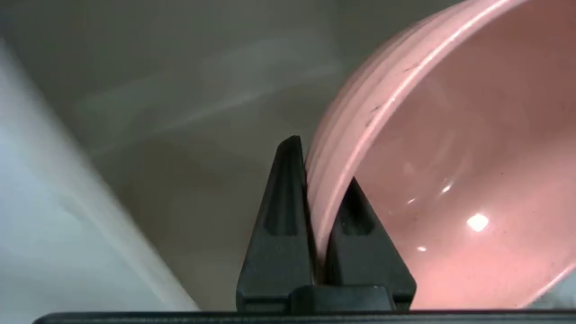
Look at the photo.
Estimate the distance between the camera and the bowl at (x=432, y=180). Tell me briefly.
Looks like 0.163 m.
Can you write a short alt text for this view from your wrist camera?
Black gripper fingers pinch the rim of a shiny pink bowl.
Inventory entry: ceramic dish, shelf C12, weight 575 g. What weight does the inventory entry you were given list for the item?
The entry lists a weight of 575 g.
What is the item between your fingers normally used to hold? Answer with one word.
Food
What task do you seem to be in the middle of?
Holding a dish by its rim
Guess how far the surface at (x=507, y=282) is from the lens. Tell me briefly.
Around 0.147 m.
Which is at a greater distance from the camera, the surface at (x=468, y=98) or the surface at (x=458, y=175)? Tell me briefly.
My answer is the surface at (x=458, y=175).
